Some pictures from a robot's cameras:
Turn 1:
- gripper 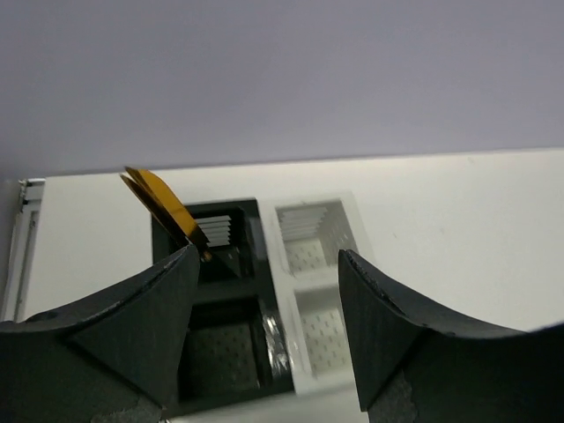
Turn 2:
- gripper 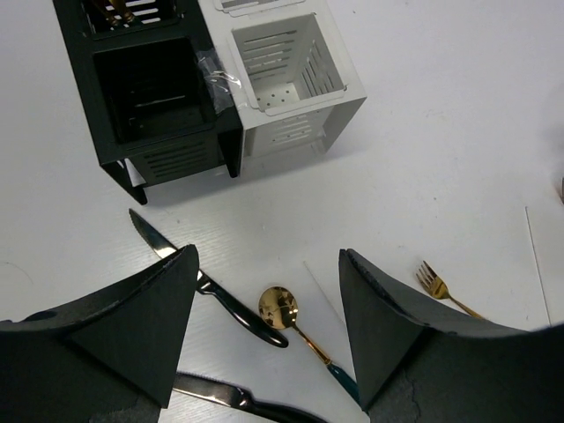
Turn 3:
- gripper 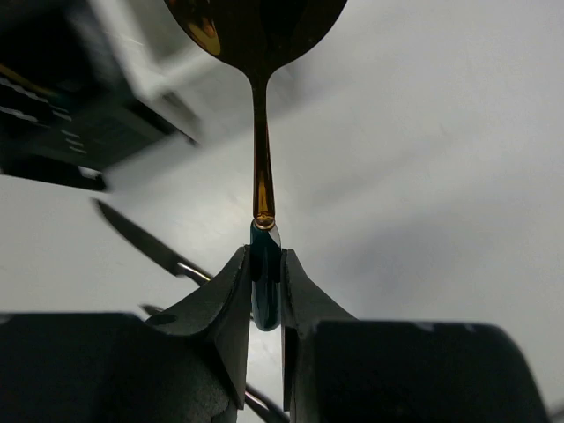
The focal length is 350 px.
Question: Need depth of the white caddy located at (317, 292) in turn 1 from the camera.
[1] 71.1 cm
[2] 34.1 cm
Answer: 2

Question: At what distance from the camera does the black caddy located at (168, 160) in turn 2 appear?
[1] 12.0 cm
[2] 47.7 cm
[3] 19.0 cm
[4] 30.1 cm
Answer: 4

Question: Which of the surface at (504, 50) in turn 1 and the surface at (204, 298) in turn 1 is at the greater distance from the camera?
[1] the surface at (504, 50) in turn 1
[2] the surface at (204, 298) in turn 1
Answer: 1

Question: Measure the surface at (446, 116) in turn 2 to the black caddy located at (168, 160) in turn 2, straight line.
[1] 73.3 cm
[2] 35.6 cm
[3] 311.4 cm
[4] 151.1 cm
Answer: 2

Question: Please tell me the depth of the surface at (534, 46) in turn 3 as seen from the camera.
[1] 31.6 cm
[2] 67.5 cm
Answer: 1

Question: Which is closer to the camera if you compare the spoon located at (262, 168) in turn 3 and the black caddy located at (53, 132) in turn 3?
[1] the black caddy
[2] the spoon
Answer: 2

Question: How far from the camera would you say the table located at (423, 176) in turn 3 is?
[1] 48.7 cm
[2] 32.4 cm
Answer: 2

